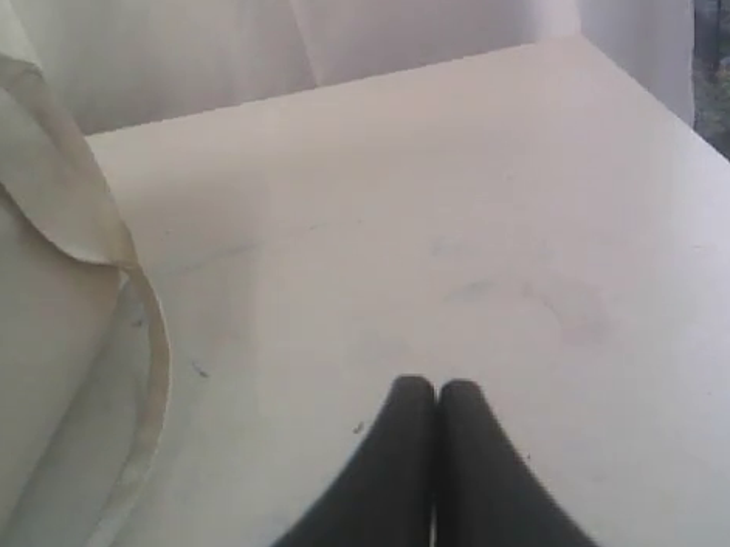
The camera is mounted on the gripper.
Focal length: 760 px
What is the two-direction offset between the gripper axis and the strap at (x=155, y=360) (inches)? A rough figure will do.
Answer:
Left: 6 in, then down: 6 in.
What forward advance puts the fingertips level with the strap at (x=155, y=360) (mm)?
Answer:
Around 268 mm.
